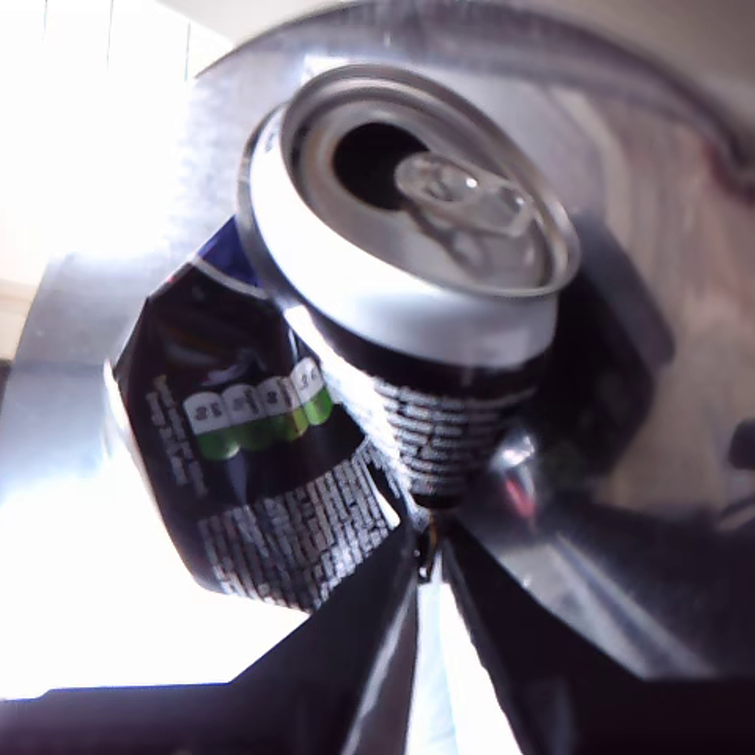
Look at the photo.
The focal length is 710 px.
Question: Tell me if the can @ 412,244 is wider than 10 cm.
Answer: Nope

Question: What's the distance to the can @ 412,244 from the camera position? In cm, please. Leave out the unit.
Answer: 10.3

